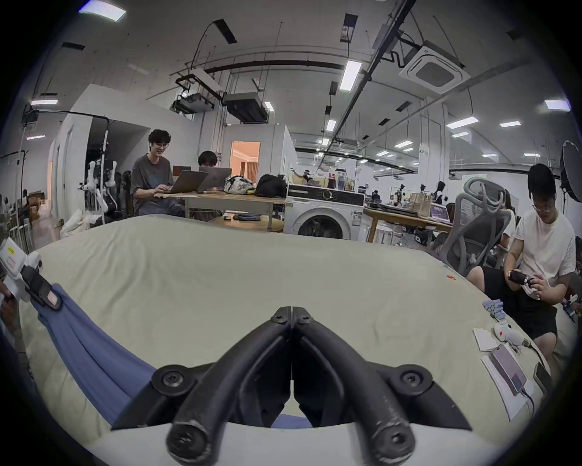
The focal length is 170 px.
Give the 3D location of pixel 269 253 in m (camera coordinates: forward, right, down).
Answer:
(0.658, -0.082, 0.078)

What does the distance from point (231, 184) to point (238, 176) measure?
8.6 centimetres

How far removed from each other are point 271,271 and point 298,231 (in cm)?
81.8

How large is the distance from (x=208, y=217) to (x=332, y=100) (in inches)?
296.74

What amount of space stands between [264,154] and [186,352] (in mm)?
6269

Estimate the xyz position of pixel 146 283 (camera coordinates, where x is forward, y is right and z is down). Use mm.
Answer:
(329, -370, 128)

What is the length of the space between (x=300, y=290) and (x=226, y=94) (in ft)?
19.29

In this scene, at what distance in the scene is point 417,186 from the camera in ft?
16.72

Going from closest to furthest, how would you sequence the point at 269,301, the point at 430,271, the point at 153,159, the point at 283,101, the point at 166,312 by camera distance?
the point at 166,312 < the point at 269,301 < the point at 430,271 < the point at 153,159 < the point at 283,101

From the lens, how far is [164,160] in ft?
4.28

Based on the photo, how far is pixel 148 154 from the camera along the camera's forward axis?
3.765ft

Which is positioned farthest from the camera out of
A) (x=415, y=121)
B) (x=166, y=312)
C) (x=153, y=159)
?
(x=415, y=121)

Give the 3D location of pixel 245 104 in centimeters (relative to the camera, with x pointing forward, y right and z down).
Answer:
(405.4, -134.1, -379.8)

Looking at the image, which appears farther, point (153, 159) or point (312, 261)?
point (153, 159)

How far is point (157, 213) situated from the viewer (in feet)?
3.81

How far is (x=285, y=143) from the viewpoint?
5.85 meters

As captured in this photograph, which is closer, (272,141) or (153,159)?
(153,159)

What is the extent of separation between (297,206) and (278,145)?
5.26 m

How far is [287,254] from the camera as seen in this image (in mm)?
663

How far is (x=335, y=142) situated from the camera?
24.348ft

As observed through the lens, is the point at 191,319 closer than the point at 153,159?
Yes

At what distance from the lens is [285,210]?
49.37 inches

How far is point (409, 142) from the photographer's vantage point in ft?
17.33
